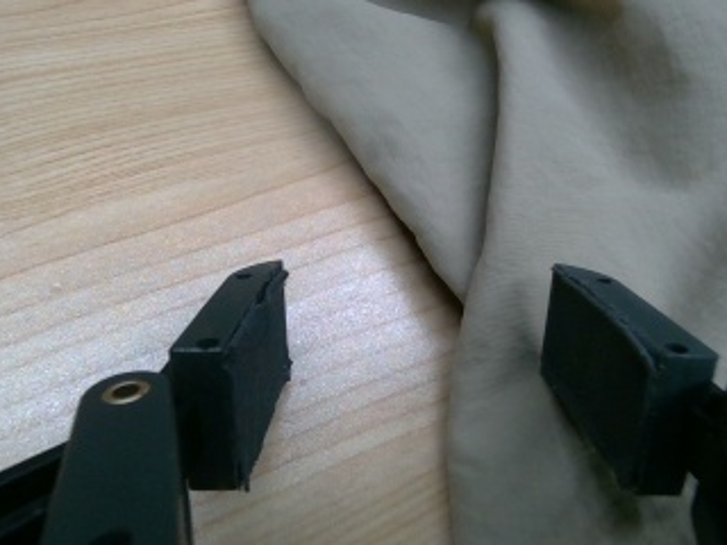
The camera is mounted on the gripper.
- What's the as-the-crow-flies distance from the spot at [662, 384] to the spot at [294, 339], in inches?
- 2.8 inches
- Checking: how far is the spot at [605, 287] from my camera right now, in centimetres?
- 8.4 centimetres
